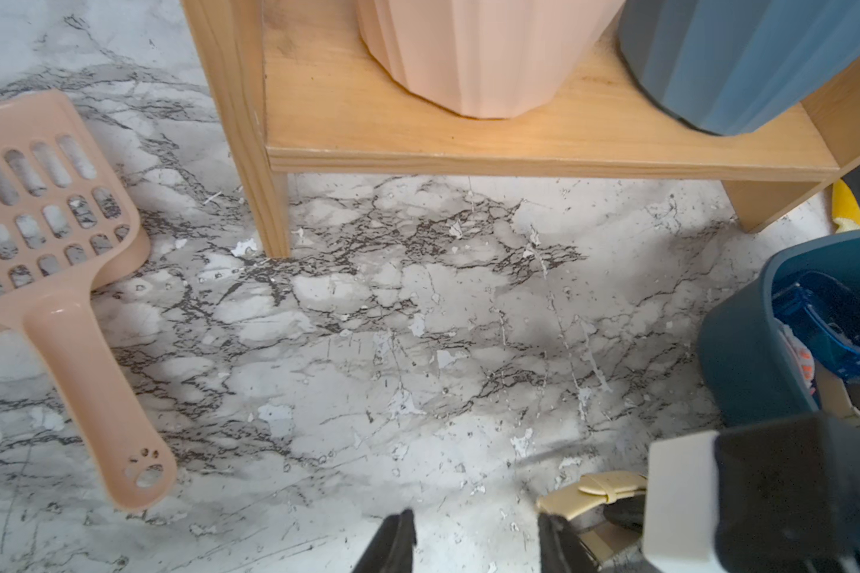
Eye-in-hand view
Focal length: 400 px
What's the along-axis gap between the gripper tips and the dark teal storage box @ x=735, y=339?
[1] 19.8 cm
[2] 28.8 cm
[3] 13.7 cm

[3] 13.7 cm

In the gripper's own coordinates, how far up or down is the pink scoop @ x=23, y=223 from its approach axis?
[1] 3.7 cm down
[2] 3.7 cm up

[2] 3.7 cm up

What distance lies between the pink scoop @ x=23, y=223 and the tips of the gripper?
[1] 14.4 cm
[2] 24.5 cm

[2] 24.5 cm

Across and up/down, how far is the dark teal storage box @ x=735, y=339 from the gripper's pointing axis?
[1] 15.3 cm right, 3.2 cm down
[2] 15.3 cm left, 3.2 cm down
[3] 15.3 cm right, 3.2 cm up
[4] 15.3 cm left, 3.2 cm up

[1] 15.3 cm right, 3.2 cm down

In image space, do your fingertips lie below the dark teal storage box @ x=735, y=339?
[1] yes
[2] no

[1] yes

